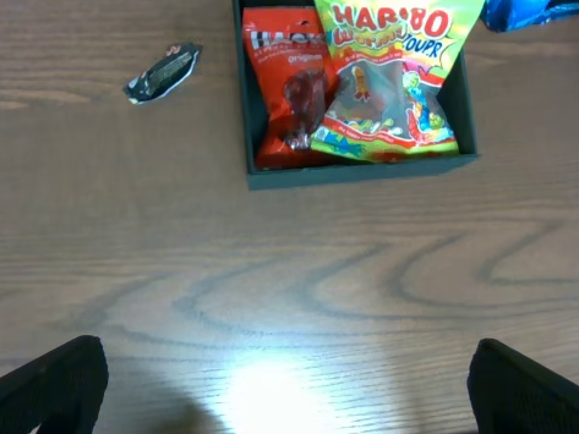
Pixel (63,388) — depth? Roughly 3.1in
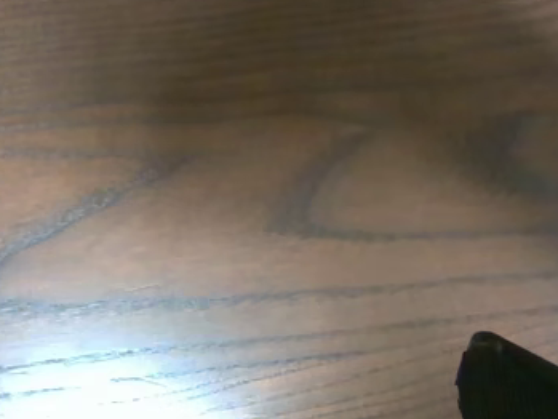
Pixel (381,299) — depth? Roughly 9.4in
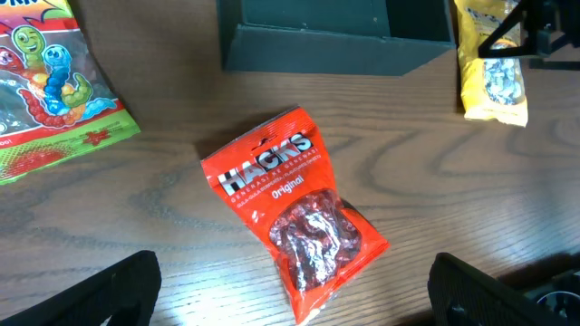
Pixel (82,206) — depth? Roughly 8.7in
